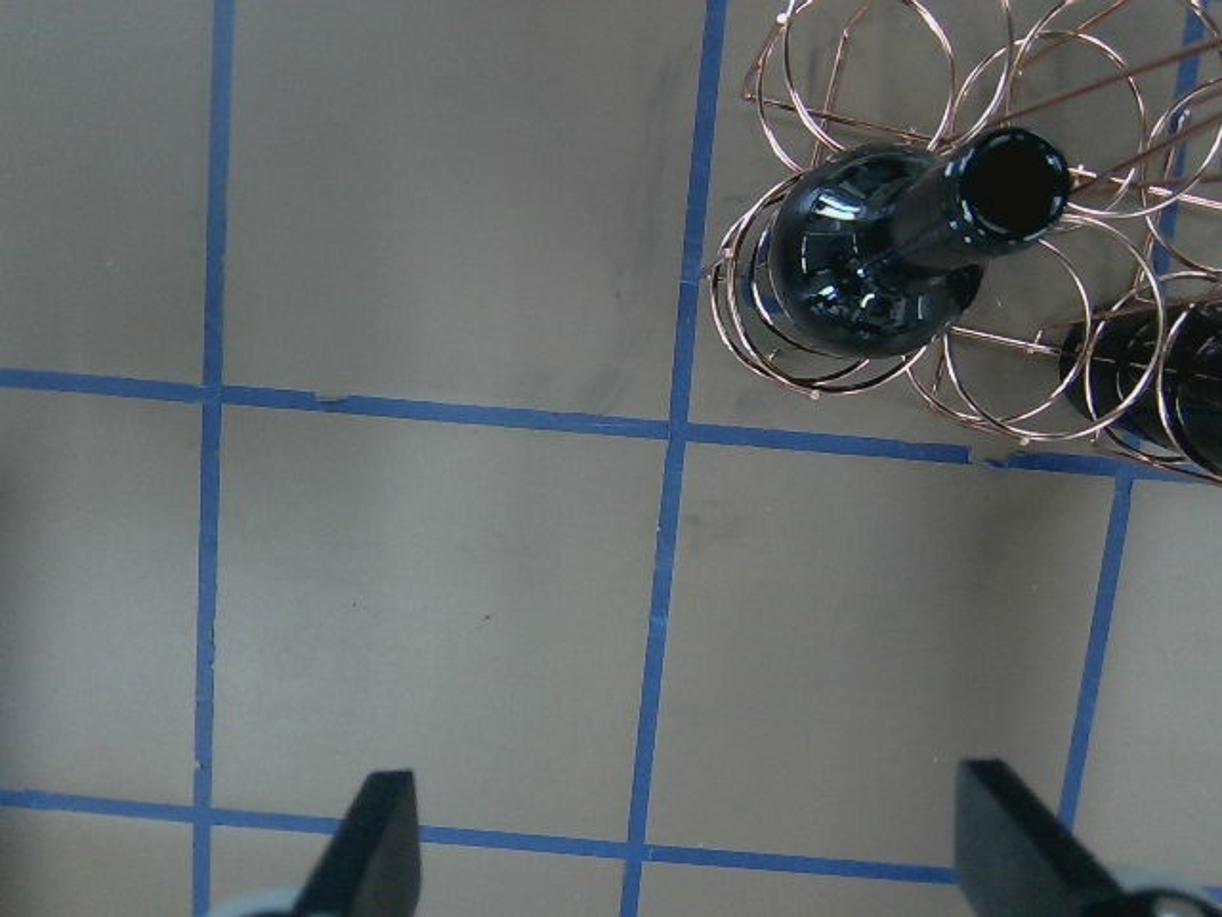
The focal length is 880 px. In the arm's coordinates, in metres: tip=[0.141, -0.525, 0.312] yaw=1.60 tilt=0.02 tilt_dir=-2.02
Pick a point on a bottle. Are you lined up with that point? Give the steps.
Bottle: at (884, 237)
Spot straight below the gripper: (649, 519)
Error right in the picture ≈ 0.066 m
Error up in the picture ≈ 0.113 m
Picture right, in the arm's axes = (cos(yaw), sin(yaw)) = (cos(1.60), sin(1.60)) = (-0.029, 1.000)
Picture up, in the arm's axes = (-sin(yaw), cos(yaw)) = (-1.000, -0.029)
Move = error right × picture right + error up × picture up = 0.066 × (-0.029, 1.000) + 0.113 × (-1.000, -0.029) = (-0.115, 0.063) m
New position = tip + move = (0.141, -0.525) + (-0.115, 0.063) = (0.026, -0.462) m
Distance to move = √((-0.115)² + 0.063²) = 0.131 m
Lined up (within 0.02 m)? 0.131 ≥ 0.02, so no
